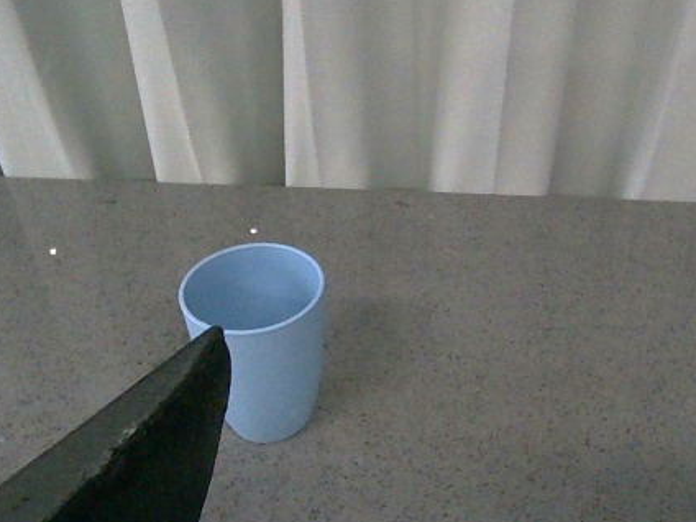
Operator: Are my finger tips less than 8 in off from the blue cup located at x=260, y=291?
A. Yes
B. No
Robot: B. No
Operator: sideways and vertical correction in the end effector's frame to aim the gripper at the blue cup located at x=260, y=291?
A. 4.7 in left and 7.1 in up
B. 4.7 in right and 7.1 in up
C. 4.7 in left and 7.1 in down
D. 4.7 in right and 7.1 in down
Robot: C. 4.7 in left and 7.1 in down
